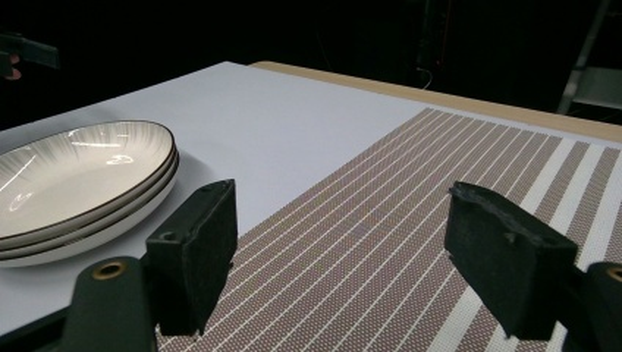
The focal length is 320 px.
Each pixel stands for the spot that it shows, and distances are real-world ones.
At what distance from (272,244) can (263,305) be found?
0.052 m

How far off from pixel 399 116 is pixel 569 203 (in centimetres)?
20.4

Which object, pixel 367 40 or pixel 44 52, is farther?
pixel 367 40

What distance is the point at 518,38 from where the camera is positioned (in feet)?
3.903

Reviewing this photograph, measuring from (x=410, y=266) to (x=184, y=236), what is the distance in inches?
7.18

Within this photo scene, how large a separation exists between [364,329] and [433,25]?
5.600 feet

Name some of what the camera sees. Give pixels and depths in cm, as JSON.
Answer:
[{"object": "stacked plates", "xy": [72, 179], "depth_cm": 32.6}]

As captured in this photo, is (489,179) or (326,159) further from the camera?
(326,159)

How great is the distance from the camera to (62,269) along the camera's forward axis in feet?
0.800

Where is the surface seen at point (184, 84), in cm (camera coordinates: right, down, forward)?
(-23.7, -17.1, 59.6)

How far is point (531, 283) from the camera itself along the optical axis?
0.064 m

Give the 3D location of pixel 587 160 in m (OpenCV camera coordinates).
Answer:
(0.255, -0.014, 0.291)

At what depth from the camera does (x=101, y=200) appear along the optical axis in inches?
11.57

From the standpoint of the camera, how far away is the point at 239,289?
213mm

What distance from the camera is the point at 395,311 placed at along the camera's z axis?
0.189m

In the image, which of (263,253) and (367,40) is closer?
(263,253)

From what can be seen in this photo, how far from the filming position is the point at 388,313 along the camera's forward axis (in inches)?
7.43

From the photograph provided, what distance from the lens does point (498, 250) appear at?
0.074 m
